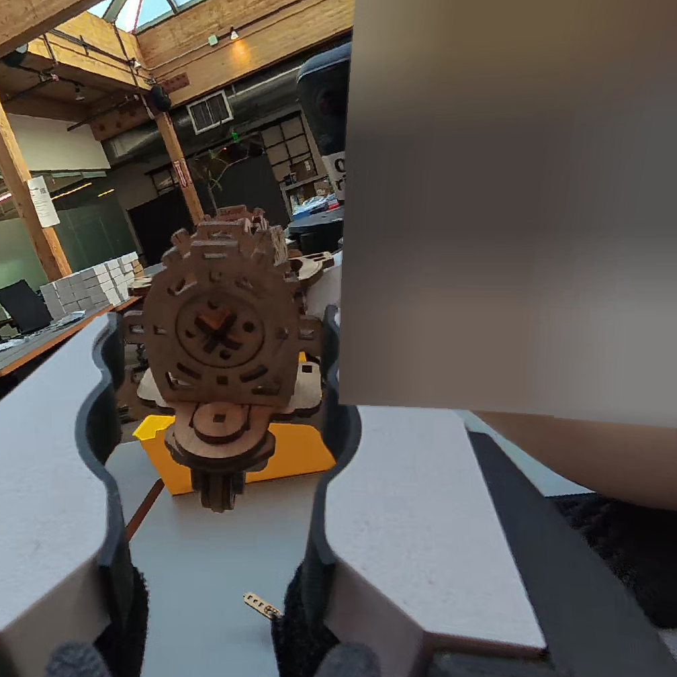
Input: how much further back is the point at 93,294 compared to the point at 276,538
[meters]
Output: 2.655 metres
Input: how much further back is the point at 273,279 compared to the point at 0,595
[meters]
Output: 0.078 metres
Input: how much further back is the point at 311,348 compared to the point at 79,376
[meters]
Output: 0.048 metres
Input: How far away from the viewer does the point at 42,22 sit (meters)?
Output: 3.990 metres
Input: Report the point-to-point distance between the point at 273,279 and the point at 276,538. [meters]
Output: 0.476 metres
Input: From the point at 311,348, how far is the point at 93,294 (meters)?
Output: 3.463 metres
